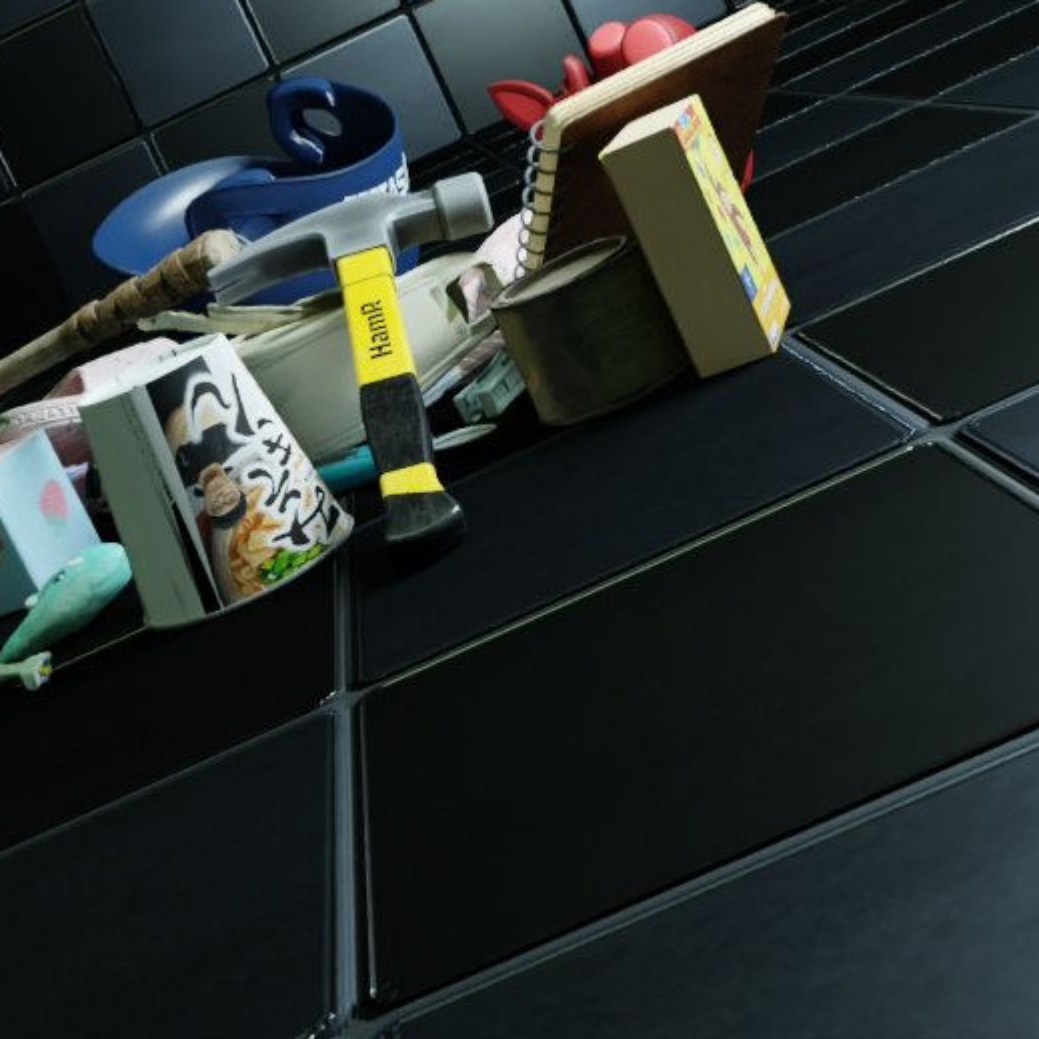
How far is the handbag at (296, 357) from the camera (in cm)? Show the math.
Edge pixels: (142, 327), (473, 257)
True span across the view ≈ 21.5 cm
Span in the image = √((473 - 142)² + (327 - 257)²) = 338 px
Focal length ≈ 1840 px
Distance = focal length × true span / span in the image = 1840 × 21.5 / 338 = 117.0 cm
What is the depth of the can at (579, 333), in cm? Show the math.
Edge pixels: (556, 260), (623, 407)
True span across the view ≈ 8.8 cm
Span in the image = √((623 - 556)² + (407 - 260)²) = 162 px
Distance = focal length × true span / span in the image = 1840 × 8.8 / 162 = 100.0 cm
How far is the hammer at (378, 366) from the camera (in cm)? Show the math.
Edge pixels: (398, 193), (398, 556)
True span across the view ≈ 19.4 cm
Span in the image = 556 - 193 = 363 px
Distance = focal length × true span / span in the image = 1840 × 19.4 / 363 = 98.3 cm
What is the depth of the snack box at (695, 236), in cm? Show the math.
Edge pixels: (645, 115), (755, 361)
True span across the view ≈ 14.1 cm
Span in the image = √((755 - 645)² + (361 - 115)²) = 269 px
Distance = focal length × true span / span in the image = 1840 × 14.1 / 269 = 96.4 cm
